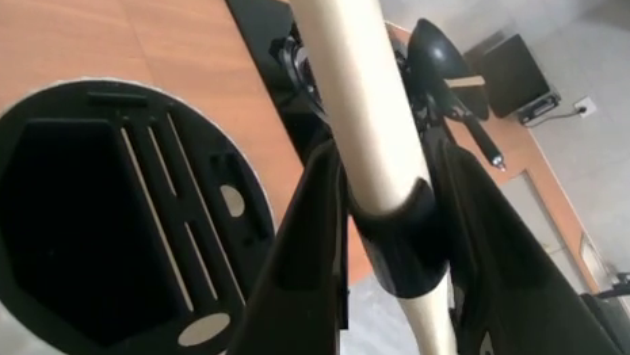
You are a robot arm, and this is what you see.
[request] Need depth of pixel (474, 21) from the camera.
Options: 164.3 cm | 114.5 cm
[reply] 164.3 cm
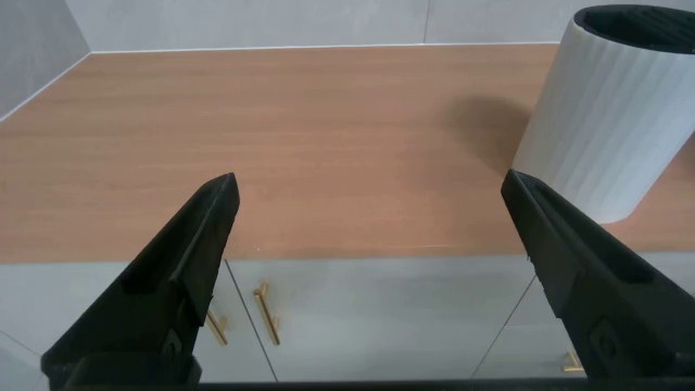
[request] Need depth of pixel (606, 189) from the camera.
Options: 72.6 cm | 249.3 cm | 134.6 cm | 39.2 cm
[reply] 39.2 cm
